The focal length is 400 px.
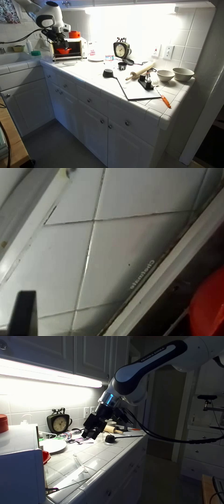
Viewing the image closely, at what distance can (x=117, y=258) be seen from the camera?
1.322 feet

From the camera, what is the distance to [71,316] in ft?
1.377

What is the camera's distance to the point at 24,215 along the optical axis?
0.909ft

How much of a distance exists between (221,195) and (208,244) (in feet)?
0.189

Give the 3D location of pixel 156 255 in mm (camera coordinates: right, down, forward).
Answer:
(46, 4, 428)

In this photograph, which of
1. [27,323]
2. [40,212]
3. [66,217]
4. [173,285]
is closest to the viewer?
[27,323]

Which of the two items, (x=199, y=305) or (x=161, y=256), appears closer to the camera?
(x=199, y=305)

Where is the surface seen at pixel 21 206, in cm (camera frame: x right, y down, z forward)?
(-6.5, -3.2, 28.1)

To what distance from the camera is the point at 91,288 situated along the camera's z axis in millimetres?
410

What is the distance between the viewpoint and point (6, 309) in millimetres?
371

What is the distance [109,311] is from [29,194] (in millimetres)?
209

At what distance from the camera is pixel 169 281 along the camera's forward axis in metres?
0.406

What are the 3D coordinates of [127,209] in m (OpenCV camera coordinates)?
(0.014, -0.039, 0.369)

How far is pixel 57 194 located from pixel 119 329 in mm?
197

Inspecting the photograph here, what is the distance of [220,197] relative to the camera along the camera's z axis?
14.73 inches

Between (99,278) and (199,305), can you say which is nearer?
(199,305)

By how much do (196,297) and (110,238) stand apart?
9.4 cm

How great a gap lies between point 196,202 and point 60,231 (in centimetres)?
14.6

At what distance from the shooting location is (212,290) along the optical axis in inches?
13.75

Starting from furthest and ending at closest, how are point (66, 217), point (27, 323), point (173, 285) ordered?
point (173, 285) → point (66, 217) → point (27, 323)

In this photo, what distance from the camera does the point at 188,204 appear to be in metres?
0.406

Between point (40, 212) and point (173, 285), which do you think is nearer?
point (40, 212)

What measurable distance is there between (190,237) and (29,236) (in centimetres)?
17.0
